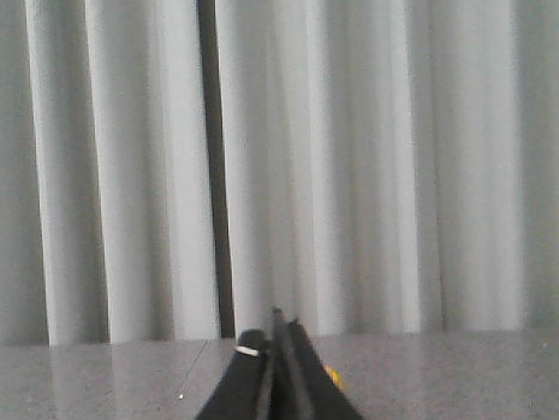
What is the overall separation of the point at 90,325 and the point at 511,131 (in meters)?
0.632

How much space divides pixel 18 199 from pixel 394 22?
1.850 feet

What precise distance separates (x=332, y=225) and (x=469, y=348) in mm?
224

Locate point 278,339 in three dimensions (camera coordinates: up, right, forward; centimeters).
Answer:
(-2.4, 0.0, 10.9)

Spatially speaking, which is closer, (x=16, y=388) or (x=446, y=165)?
(x=16, y=388)

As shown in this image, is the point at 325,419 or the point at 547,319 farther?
the point at 547,319

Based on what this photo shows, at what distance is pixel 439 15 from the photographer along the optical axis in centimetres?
78.1

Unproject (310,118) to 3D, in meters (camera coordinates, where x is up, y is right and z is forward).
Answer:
(0.120, 0.041, 0.778)

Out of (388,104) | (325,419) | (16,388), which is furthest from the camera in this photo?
(388,104)

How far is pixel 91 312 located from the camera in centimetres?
84.2

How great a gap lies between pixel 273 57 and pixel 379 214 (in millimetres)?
254

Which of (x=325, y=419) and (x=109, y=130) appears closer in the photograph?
(x=325, y=419)

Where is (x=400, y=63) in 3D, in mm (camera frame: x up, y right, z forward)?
(189, 156, 769)

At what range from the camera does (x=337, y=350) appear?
0.734 m

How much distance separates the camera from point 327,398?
85 mm

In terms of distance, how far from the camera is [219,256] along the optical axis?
32.17 inches

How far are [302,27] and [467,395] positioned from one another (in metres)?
0.482

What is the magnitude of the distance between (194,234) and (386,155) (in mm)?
280

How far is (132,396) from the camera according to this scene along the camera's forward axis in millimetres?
619

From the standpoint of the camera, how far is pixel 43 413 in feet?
1.924

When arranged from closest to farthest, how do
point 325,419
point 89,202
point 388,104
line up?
1. point 325,419
2. point 388,104
3. point 89,202

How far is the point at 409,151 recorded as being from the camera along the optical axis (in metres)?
0.777

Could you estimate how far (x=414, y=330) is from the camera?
0.797m
